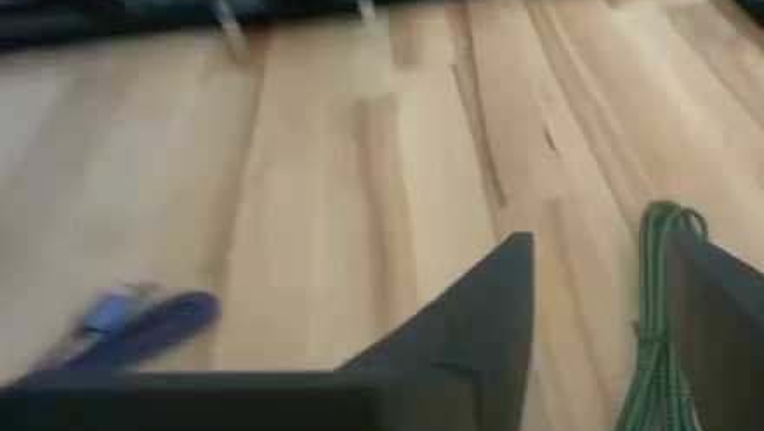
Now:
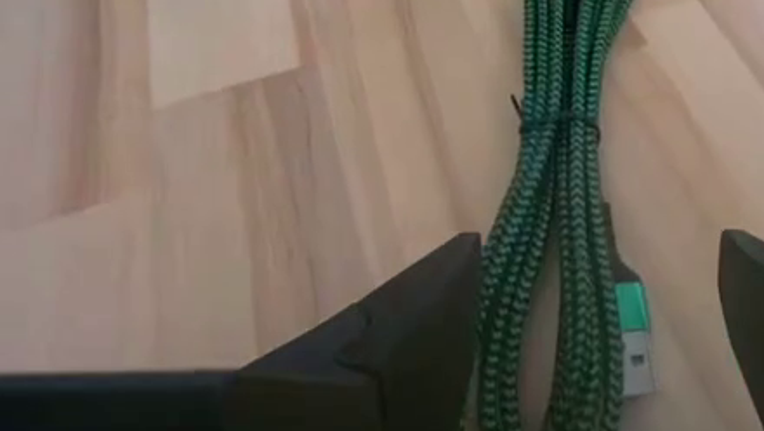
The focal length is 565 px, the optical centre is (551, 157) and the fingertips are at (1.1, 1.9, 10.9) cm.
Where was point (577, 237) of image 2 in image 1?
[672, 412]
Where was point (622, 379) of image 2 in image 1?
out of view
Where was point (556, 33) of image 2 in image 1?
[659, 285]
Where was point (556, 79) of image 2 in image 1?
[660, 314]
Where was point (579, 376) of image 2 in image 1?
out of view
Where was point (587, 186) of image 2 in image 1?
[678, 383]
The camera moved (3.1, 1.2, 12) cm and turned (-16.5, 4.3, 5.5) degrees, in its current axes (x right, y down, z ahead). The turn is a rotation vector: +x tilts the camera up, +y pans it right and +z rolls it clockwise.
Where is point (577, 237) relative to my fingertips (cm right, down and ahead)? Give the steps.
Match in image 1: (672, 412)
Lens distortion: small
With the camera's turn undone = (672, 412) rotated by (16.5, -4.3, -5.5) degrees = (635, 223)
Parallax in x = 635 - 577 = 58 px
Pixels from centre = 635 - 551 = 84 px
Depth = (focal length * move right - pixels from centre * move ahead) / parallax = (565 * 3.1 - 84 * 12) / 58 = (1751.5 - 1008) / 58 = 743.5 / 58 = 12.8 cm
Right of the camera = (x - centre x) * depth / focal length = (577 - 551) * 12.8 / 565 = 0.6 cm
Down from the camera = (y - centre y) * depth / focal length = (237 - 157) * 12.8 / 565 = 1.8 cm
Offset = (right, down, depth) - fingertips = (0.6, 1.8, 12.8) - (1.1, 1.9, 10.9) = (-0.5, -0.1, 1.9) cm
Is that point where the fingertips would close? no
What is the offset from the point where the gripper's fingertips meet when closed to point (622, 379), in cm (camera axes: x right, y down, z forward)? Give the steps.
Match in image 1: out of view, so can't triangulate
Depth ≈ 10.9 cm
Right of the camera = (x - centre x) * depth / focal length = (622 - 551) * 10.9 / 565 = 1.4 cm
Down from the camera = (y - centre y) * depth / focal length = (379 - 157) * 10.9 / 565 = 4.3 cm
Offset = (right, down, depth) - fingertips = (1.4, 4.3, 10.9) - (1.1, 1.9, 10.9) = (0.3, 2.4, 0.0) cm
Is that point where the fingertips would close? no
